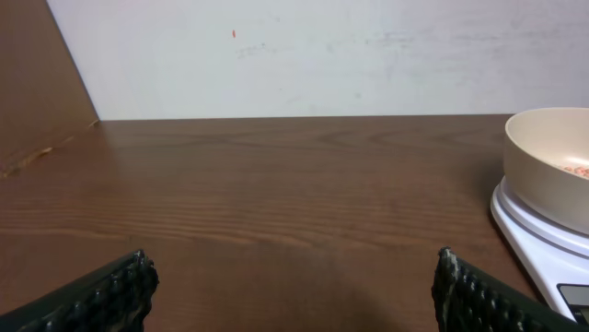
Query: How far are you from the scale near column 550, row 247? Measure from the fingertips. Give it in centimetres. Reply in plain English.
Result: Roughly 29.1 cm.
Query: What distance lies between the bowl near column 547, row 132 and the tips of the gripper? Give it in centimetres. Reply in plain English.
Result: Estimated at 37.9 cm.
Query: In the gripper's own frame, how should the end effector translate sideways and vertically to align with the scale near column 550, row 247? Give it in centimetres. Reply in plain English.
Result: It's 23.1 cm to the right and 11.1 cm down.
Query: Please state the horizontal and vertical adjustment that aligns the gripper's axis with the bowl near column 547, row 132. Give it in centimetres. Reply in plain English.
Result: In the gripper frame, pointing the fingers straight at the bowl near column 547, row 132 calls for a shift of 28.4 cm to the right and 4.0 cm down.
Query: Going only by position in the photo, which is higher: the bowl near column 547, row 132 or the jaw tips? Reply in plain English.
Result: In the photo, the bowl near column 547, row 132 appears higher than the jaw tips.
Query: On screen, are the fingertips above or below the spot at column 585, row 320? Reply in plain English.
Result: The fingertips appear above the spot at column 585, row 320 in the photo.
